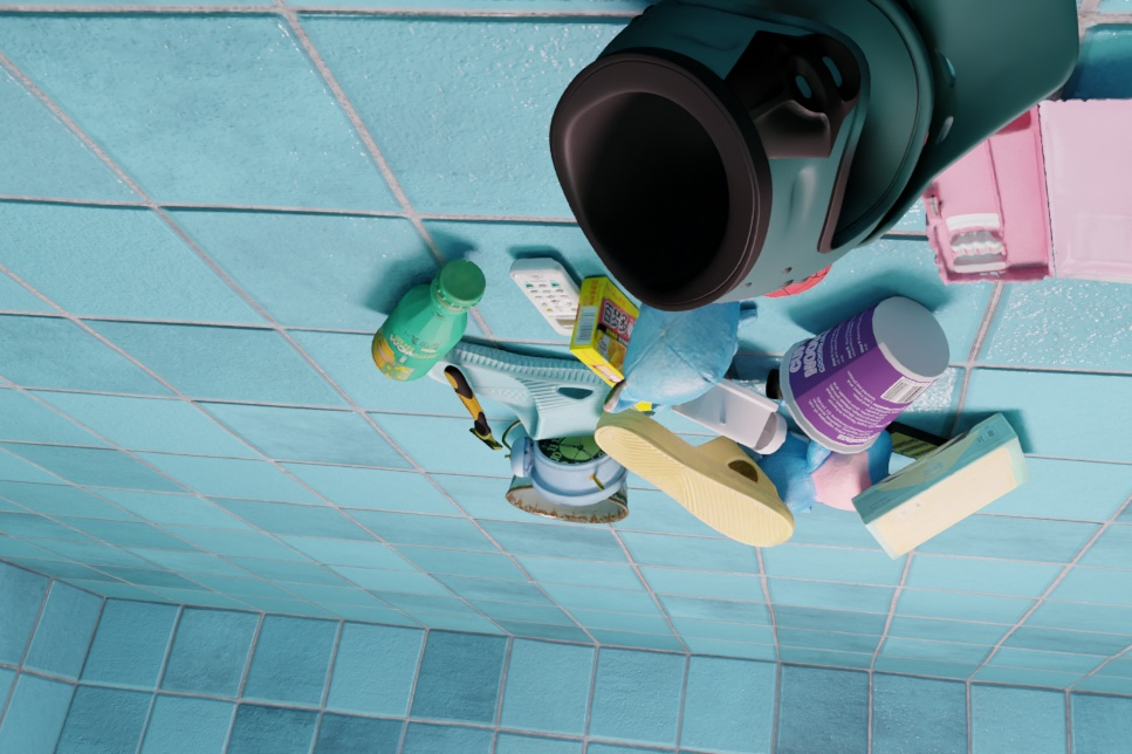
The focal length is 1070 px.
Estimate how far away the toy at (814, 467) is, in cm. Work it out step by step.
Edges: (752, 455), (890, 458)
Actual size across the line of sight: about 16.6 cm
Apparent size = sqrt((890 - 752)^2 + (458 - 455)^2) = 138 px
Distance from the camera = focal length * actual size / apparent size = 1070 * 16.6 / 138 = 128.7 cm
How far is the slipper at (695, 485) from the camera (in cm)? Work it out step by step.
Edges: (605, 413), (787, 540)
Actual size across the line of sight: about 25.0 cm
Apparent size = sqrt((787 - 605)^2 + (540 - 413)^2) = 222 px
Distance from the camera = focal length * actual size / apparent size = 1070 * 25.0 / 222 = 120.5 cm
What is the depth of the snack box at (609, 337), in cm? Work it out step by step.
Edges: (613, 282), (592, 371)
Actual size across the line of sight: about 8.8 cm
Apparent size = sqrt((613 - 592)^2 + (371 - 282)^2) = 91 px
Distance from the camera = focal length * actual size / apparent size = 1070 * 8.8 / 91 = 103.5 cm
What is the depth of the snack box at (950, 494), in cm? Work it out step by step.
Edges: (868, 531), (1019, 441)
Actual size across the line of sight: about 20.2 cm
Apparent size = sqrt((1019 - 868)^2 + (531 - 441)^2) = 176 px
Distance from the camera = focal length * actual size / apparent size = 1070 * 20.2 / 176 = 122.8 cm
